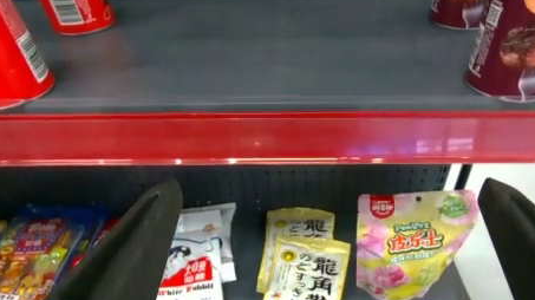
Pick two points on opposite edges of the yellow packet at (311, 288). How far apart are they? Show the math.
Real size ~ 12.1 cm
Opposite edges: (270, 281), (342, 294)
Size in pixels = sqrt((342 - 270)**2 + (294 - 281)**2) = 73 px
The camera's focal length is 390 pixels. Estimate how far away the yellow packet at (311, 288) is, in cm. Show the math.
Depth = focal length * real size / size in pixels = 390 * 12.1 / 73 = 64.6 cm
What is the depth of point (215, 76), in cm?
33.7
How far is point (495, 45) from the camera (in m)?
0.28
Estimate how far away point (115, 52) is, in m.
0.38
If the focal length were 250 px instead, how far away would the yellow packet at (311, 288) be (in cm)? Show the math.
Depth = focal length * real size / size in pixels = 250 * 12.1 / 73 = 41.4 cm
